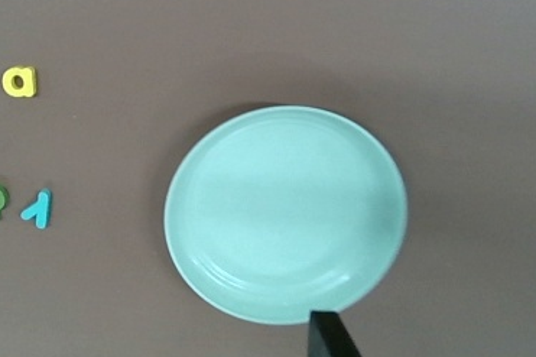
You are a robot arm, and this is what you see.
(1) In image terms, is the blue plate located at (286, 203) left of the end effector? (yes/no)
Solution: No
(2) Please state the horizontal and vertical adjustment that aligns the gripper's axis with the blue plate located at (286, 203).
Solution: 3.9in to the right and 1.9in down
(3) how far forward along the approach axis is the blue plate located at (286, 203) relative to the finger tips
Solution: Roughly 12.2in
